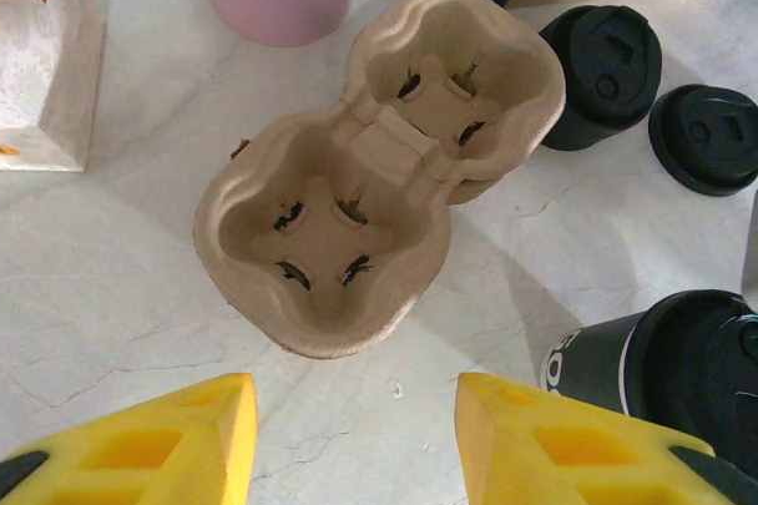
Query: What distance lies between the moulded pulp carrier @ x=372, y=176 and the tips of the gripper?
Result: 161 millimetres.
